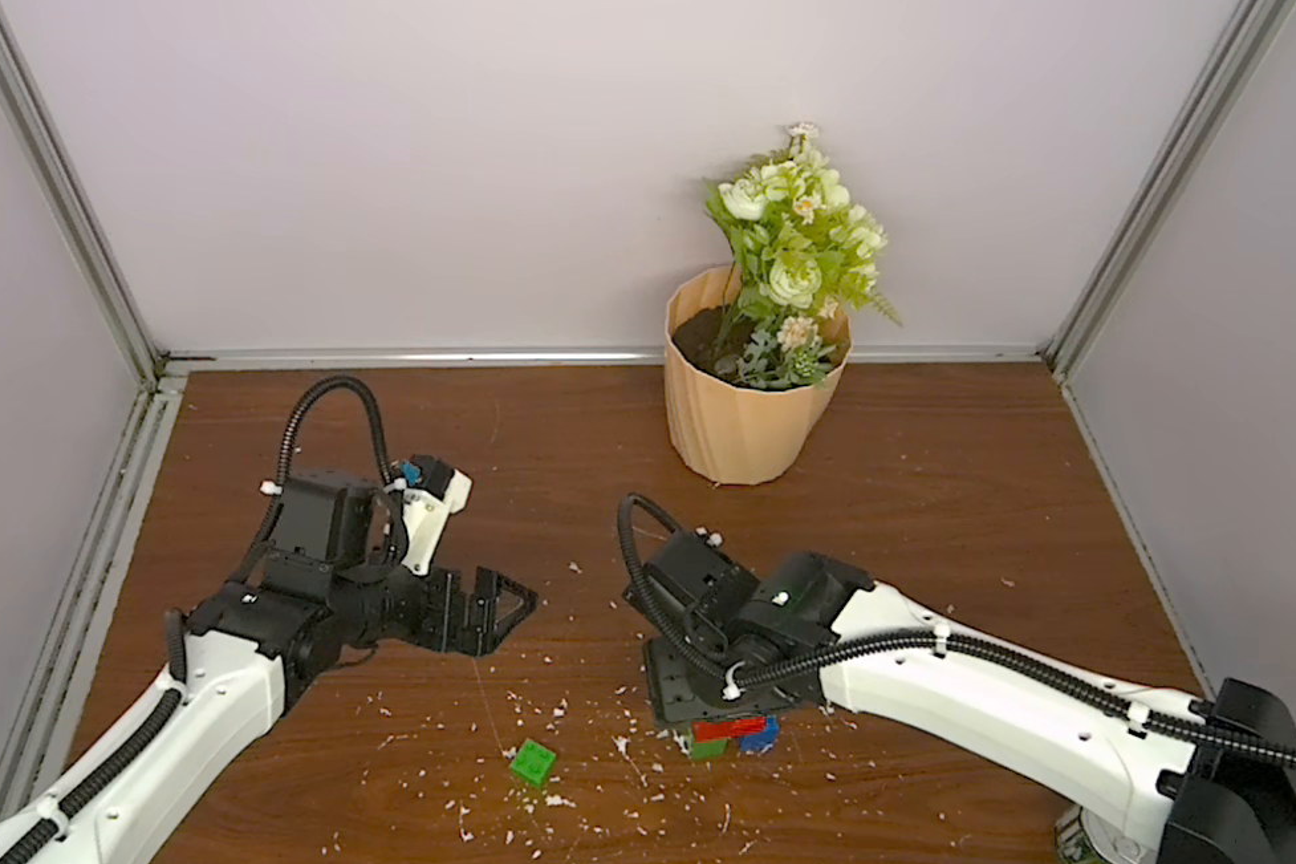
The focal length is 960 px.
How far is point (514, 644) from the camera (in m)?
0.976
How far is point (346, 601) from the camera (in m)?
0.692
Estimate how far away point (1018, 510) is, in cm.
107.4
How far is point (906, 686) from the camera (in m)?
0.522
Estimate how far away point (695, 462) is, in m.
1.093
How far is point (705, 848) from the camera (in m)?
0.851
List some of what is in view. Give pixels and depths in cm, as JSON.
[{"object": "green lego brick", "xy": [533, 762], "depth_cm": 88.4}, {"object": "beige ribbed flower pot", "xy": [731, 434], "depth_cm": 100.9}]
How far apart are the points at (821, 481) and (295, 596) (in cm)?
67.2
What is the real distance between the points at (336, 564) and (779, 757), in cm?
49.3
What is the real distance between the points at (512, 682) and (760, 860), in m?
0.278
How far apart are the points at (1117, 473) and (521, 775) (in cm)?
82.0
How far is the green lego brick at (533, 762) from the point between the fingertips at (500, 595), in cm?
17.5
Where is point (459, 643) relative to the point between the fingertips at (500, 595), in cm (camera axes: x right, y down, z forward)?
-2.7, 2.2, -9.4
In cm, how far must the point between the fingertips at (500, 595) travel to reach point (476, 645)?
10.4
